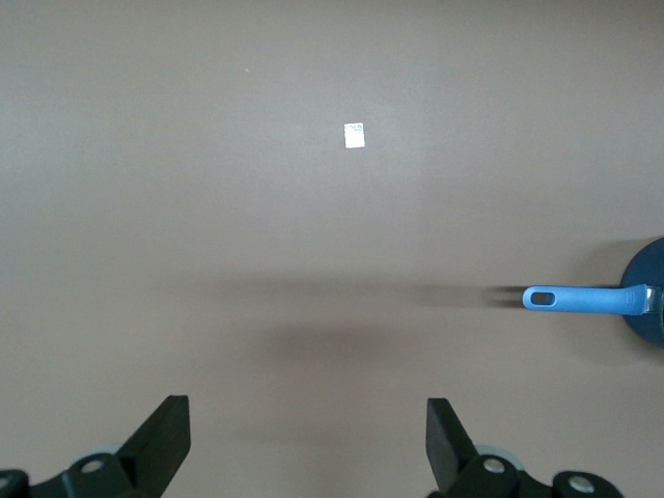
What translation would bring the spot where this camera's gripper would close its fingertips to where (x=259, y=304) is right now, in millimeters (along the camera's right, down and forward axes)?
(-94, 8, 393)

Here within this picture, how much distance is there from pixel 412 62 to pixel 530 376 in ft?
1.503

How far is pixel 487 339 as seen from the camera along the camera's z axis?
1.840 feet

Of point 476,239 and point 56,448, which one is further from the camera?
point 56,448

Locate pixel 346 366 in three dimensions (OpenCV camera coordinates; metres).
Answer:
(0.015, 0.160, 0.568)

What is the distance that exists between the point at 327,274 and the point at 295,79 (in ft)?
0.847

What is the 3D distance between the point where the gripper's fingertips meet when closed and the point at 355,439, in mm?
469

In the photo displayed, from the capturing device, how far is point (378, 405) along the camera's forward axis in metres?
0.576

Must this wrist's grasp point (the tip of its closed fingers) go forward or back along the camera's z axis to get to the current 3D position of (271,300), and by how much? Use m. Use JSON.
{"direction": "forward", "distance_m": 0.392}

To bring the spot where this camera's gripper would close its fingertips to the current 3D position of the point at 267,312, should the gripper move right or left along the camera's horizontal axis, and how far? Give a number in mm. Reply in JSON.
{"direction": "left", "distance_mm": 84}

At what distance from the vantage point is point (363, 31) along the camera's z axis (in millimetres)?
506

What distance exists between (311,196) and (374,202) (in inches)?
3.28

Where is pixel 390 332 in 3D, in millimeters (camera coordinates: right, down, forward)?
(77, 110, 561)

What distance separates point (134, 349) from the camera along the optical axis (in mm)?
567

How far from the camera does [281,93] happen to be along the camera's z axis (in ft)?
1.700

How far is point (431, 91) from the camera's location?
51.6 centimetres

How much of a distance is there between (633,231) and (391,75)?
387 mm

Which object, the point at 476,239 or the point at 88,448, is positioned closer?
the point at 476,239

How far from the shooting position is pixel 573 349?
56.1cm

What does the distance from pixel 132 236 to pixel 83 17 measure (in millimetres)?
282

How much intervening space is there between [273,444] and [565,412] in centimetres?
42.6

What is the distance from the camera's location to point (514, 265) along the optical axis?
0.546 metres

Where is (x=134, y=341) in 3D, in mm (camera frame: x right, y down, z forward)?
(-284, 125, 566)

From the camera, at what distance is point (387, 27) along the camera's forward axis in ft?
1.658
